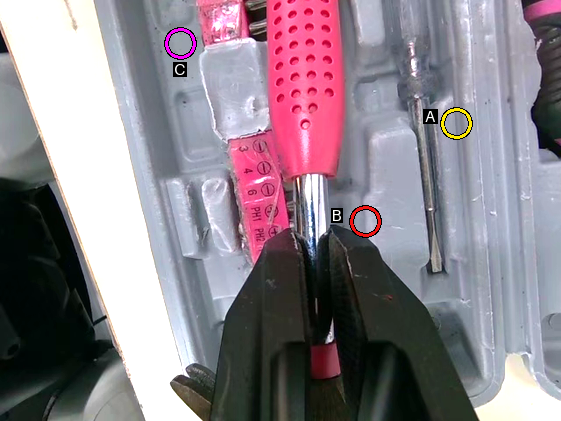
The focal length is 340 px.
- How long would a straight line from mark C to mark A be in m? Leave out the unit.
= 0.100
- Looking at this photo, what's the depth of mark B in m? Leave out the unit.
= 0.121
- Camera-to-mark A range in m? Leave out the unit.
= 0.109
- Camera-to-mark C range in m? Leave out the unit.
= 0.125
